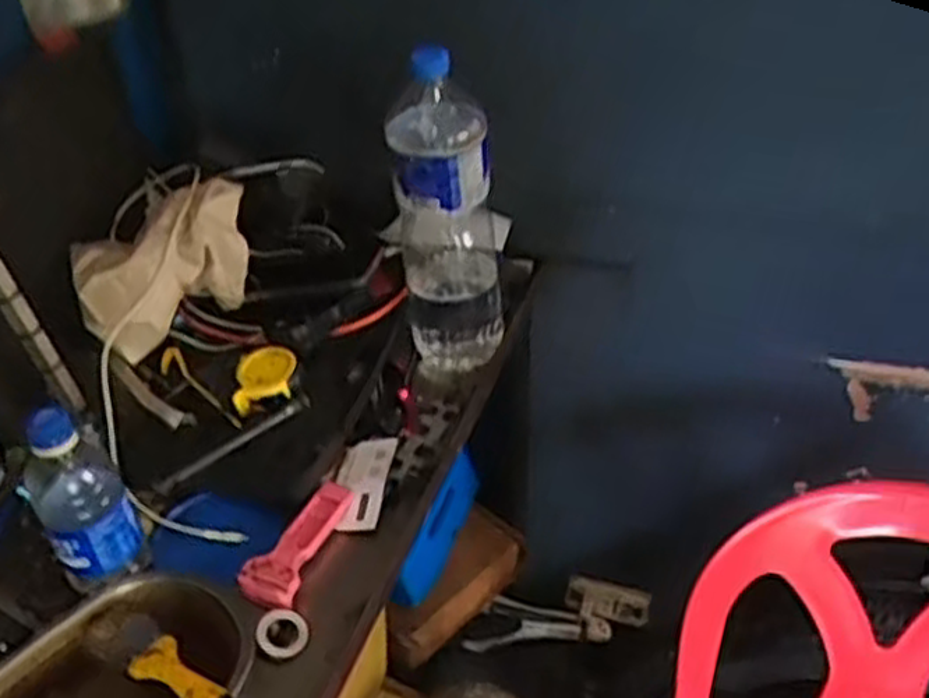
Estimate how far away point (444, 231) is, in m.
0.87
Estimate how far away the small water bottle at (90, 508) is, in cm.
71.8
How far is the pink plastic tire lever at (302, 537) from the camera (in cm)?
77.7
